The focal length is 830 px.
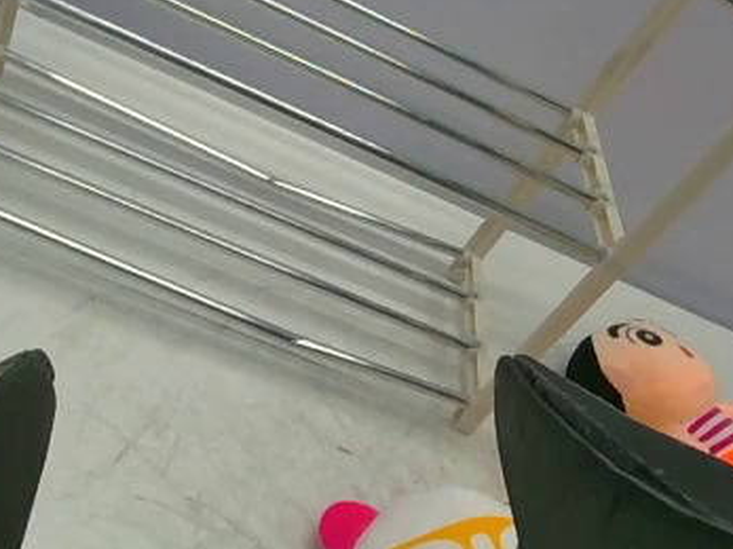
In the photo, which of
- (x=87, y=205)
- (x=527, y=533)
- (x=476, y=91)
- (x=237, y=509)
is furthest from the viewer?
(x=476, y=91)

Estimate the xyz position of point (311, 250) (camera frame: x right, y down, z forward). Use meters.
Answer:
(-0.047, -0.021, 0.701)

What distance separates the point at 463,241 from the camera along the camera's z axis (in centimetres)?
82.1

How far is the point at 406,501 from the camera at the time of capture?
0.500 m

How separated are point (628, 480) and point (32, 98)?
669 mm

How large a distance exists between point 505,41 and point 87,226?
1.395 feet

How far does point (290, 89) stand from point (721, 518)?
2.597 ft

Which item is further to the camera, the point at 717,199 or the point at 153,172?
the point at 717,199

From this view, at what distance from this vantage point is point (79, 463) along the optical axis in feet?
1.544

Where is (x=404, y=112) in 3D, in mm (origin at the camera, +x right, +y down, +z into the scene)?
(29, -127, 655)

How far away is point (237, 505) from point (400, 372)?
0.553 feet

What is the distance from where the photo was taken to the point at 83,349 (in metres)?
0.525

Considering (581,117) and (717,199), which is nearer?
(581,117)

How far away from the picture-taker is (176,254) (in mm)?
623

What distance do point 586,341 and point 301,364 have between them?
0.249 m

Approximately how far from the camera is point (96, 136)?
66.1 centimetres

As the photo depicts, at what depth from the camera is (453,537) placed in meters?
0.468

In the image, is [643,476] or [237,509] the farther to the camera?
[237,509]

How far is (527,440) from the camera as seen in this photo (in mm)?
131

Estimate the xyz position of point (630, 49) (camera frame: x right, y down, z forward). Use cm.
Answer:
(18.9, -16.2, 61.2)

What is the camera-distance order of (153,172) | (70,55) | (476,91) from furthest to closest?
(476,91) > (70,55) > (153,172)

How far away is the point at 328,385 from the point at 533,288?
0.296 metres

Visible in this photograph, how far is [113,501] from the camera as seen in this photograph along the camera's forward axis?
46.5 centimetres
